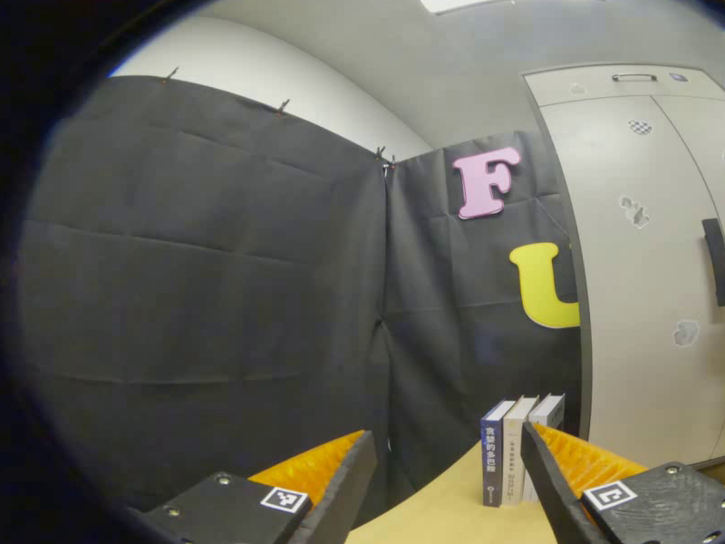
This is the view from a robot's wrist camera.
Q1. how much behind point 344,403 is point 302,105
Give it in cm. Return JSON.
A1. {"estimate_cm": 54}

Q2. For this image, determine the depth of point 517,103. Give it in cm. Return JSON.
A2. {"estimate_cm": 178}

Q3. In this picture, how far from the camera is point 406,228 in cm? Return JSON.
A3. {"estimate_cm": 115}

